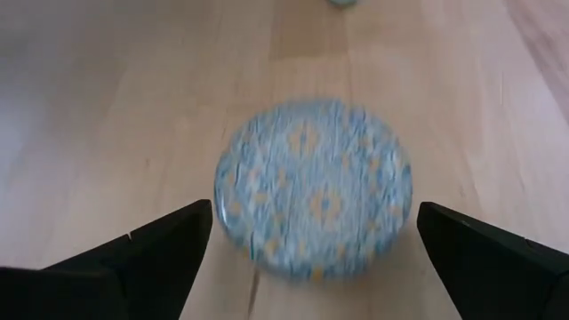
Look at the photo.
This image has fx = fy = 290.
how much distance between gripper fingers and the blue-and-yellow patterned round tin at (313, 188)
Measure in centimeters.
2.1 cm.
